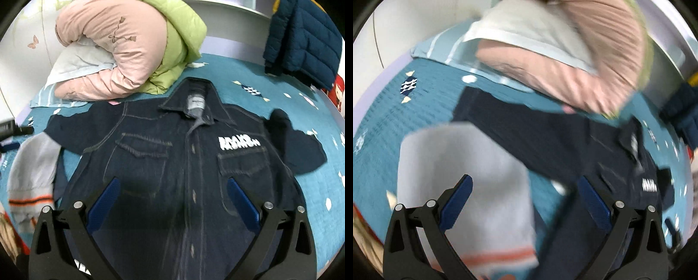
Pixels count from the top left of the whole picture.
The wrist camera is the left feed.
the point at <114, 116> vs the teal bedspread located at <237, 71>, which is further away the teal bedspread located at <237, 71>
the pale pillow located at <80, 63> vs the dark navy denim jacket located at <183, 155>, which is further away the pale pillow
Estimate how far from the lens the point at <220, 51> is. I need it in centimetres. roughly 72.5 centimetres
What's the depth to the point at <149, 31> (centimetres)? roughly 27.5 centimetres
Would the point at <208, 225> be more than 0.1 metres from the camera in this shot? yes
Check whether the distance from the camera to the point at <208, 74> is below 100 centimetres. yes
